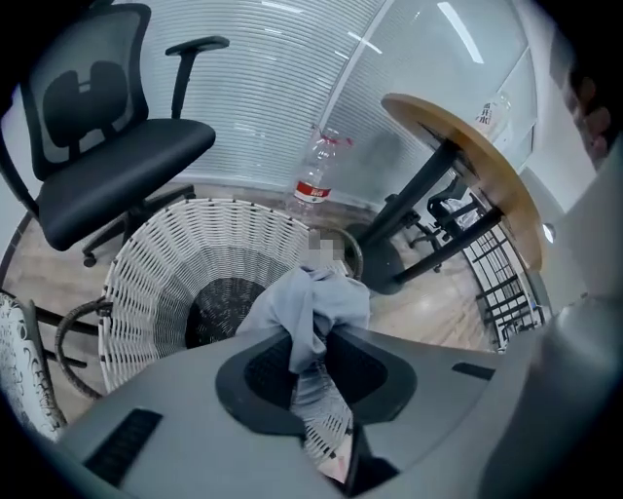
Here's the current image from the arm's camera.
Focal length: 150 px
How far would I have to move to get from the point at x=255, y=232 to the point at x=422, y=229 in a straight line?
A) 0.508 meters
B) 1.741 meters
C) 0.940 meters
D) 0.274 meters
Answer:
B
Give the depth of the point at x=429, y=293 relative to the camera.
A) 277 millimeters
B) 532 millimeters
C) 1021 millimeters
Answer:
C
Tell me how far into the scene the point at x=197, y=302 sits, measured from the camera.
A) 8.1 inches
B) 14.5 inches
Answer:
B
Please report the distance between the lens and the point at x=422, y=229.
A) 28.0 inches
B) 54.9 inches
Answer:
B
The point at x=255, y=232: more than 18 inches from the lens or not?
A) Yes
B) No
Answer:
B
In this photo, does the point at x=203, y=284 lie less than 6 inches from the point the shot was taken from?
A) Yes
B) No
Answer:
B
